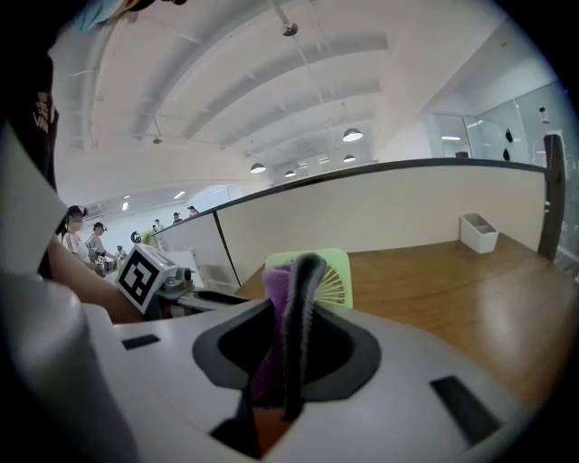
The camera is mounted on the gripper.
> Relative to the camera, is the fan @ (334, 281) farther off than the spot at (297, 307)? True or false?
True.
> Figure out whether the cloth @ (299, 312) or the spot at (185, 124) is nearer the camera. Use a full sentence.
Comparing the spot at (185, 124) and the cloth @ (299, 312), the smaller distance from the camera belongs to the cloth @ (299, 312).
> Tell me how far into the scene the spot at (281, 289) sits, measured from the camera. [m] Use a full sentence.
Along the camera's viewing axis, the spot at (281, 289) is 0.090 m out.
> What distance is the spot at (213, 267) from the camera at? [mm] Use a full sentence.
Measured from the camera, the spot at (213, 267) is 811 mm away.
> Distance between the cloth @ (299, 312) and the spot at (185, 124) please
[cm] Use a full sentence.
Measured in 3D, the distance from the cloth @ (299, 312) to the spot at (185, 124) is 494.3 cm.
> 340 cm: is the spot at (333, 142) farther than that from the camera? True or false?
True.
